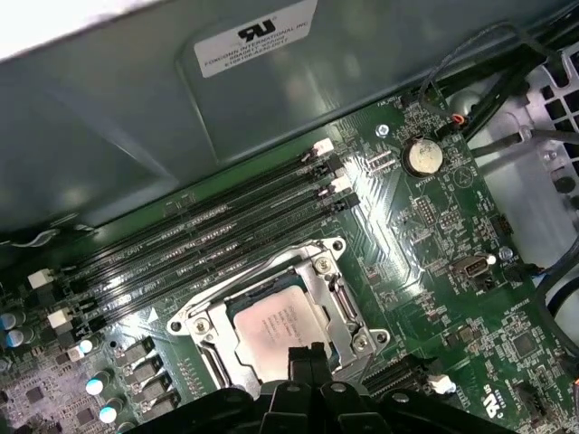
Depth estimate for the surface at x=281, y=260, please. Use millimeters. Format: JSON
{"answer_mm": 190}
I'm wondering how far the surface at x=16, y=280 is from the surface at x=549, y=169. Use millimeters. Format: JSON
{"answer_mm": 313}
Could you estimate how far the surface at x=16, y=280 is from the camera (millimeters)? Format: JSON
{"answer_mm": 177}
Which of the surface at x=131, y=299 or the surface at x=549, y=169 is the shorter distance from the camera? Format: JSON
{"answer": "surface at x=131, y=299"}
Estimate the real-world distance between the surface at x=199, y=244 and the surface at x=131, y=299. Use millimeters. Format: JSON
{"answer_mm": 44}
depth from camera for the surface at x=160, y=339
Use millimeters. Format: JSON
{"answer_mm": 182}
